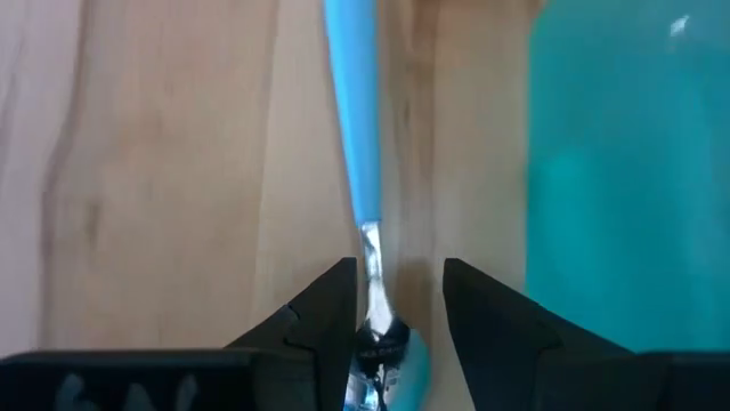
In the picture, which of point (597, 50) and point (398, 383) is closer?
point (398, 383)

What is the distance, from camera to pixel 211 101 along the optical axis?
11.3 centimetres

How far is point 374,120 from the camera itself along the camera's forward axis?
11.7cm

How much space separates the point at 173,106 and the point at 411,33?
8.2cm

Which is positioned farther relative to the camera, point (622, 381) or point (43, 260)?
point (43, 260)

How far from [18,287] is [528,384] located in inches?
4.96

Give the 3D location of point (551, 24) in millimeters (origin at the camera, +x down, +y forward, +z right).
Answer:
(-71, 141, 71)

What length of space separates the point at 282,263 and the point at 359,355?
36 millimetres

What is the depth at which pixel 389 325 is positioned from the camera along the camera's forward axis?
0.349ft

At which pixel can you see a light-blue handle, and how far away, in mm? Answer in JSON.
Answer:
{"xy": [355, 114], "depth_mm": 115}

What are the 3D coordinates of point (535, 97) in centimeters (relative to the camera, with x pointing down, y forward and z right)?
(-4.1, 13.6, 6.2)

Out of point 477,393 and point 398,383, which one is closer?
point 477,393

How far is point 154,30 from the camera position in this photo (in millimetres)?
111

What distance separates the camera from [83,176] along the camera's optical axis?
104 millimetres

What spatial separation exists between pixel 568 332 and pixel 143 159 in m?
0.12

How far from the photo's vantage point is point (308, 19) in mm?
122

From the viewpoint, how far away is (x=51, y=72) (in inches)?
4.11

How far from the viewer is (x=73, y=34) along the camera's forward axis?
106 millimetres
